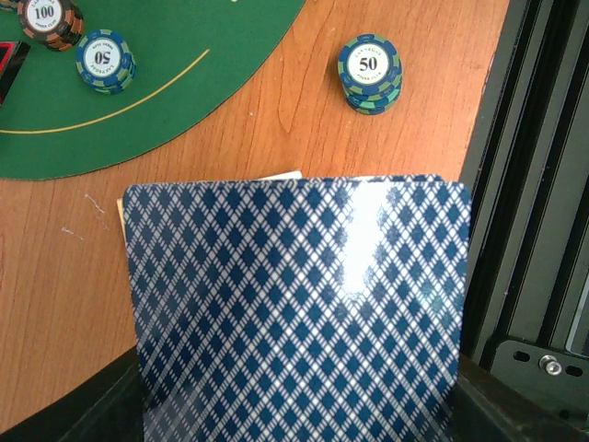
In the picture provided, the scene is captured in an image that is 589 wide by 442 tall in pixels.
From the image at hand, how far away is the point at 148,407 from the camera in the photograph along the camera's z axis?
0.069m

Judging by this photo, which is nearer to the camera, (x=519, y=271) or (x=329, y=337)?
(x=329, y=337)

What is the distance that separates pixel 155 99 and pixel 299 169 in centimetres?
11.9

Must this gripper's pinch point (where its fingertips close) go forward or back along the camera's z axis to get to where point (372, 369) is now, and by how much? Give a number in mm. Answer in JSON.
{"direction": "back", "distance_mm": 33}

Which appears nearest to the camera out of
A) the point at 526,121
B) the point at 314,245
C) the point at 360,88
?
the point at 314,245

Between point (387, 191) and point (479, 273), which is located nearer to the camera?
point (387, 191)

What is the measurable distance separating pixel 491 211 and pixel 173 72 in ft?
0.837

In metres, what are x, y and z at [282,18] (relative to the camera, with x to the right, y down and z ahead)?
(-0.006, -0.145, 0.255)

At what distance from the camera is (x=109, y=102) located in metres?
0.268

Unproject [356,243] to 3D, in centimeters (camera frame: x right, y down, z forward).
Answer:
(1.1, 0.3, 6.0)

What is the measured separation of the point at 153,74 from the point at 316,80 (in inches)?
4.74

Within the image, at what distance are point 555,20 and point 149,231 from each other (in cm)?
31.7

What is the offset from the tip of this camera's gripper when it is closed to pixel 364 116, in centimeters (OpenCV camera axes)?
(5.1, -10.9, 15.9)

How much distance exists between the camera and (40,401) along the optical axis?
0.284m

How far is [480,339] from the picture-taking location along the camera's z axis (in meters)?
0.257

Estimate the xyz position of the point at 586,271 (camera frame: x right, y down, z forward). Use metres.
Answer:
(0.205, 0.033, 0.247)

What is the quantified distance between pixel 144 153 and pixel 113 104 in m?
0.044

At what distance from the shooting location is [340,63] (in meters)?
0.238

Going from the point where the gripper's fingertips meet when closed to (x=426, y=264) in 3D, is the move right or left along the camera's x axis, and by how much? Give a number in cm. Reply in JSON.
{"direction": "right", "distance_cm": 2.2}

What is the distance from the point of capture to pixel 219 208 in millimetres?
62

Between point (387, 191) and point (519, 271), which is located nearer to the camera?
point (387, 191)

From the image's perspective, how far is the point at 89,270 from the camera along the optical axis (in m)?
0.276

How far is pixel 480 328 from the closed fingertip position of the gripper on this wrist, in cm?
21.6

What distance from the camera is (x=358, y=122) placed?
0.255 metres

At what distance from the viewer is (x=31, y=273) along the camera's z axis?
0.281 m

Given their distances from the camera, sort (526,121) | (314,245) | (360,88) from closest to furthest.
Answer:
(314,245) → (360,88) → (526,121)

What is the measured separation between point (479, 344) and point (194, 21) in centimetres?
31.2
